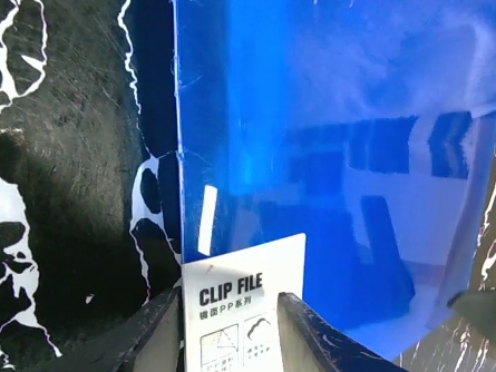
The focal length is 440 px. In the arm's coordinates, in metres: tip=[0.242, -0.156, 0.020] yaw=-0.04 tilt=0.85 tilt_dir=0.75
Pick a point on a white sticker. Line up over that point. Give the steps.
White sticker: pixel (248, 311)
Spot straight below the gripper: (212, 295)
Gap right in the image ≈ 0.016 m
Gap up in the image ≈ -0.011 m
Image right, in the arm's axes = (cos(yaw), sin(yaw)) = (cos(-0.04), sin(-0.04)) = (0.999, -0.040)
Image up, in the arm's axes = (-sin(yaw), cos(yaw)) = (0.040, 0.999)
Move = gap right * image right + gap up * image up = 0.016 * (0.999, -0.040) + (-0.011) * (0.040, 0.999) = (0.016, -0.012) m
Target = tip + move = (0.242, -0.156) + (0.016, -0.012) = (0.258, -0.168) m
Distance to move = sqrt(0.016^2 + (-0.012)^2) = 0.02000 m
Lined up already (within 0.02 m)? 0.02000 >= 0.02, so no
